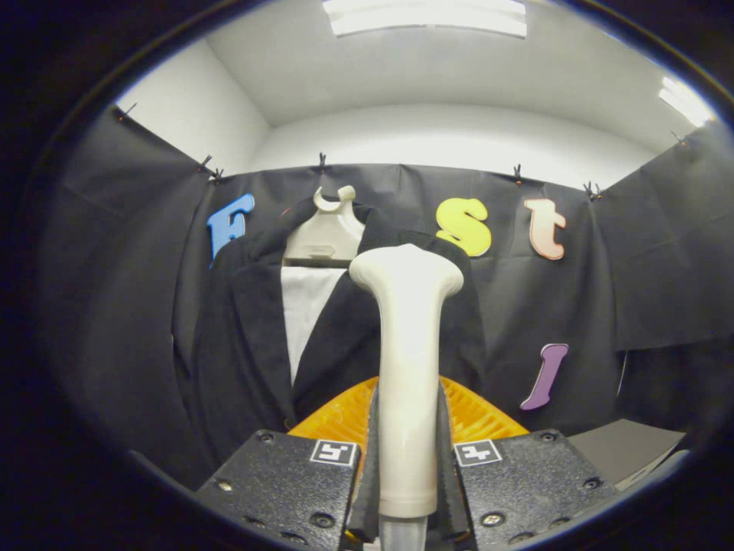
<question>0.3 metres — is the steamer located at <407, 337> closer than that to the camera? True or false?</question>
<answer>True.</answer>
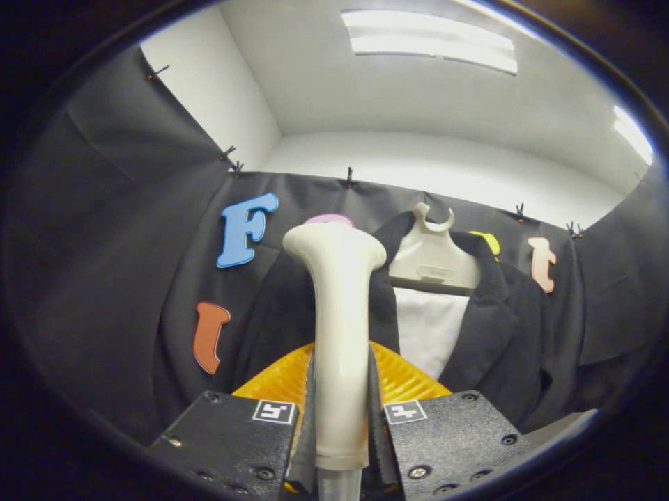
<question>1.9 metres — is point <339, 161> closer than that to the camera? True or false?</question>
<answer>True.</answer>
